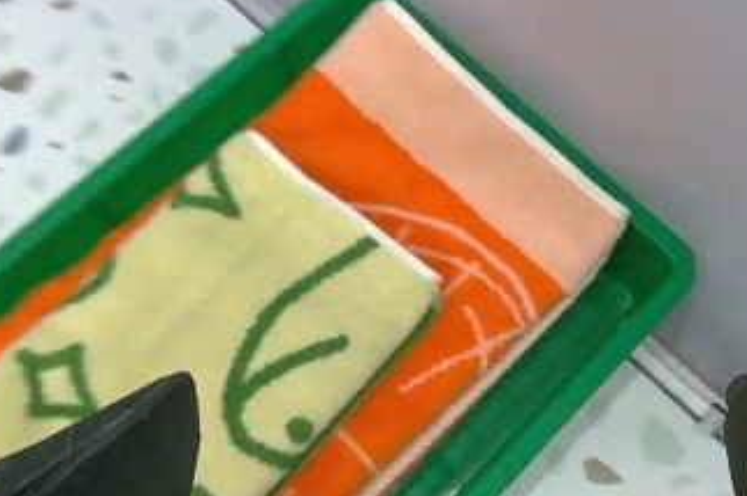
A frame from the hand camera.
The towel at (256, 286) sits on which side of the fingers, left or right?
left

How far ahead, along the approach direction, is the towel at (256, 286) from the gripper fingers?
Estimated 188mm.

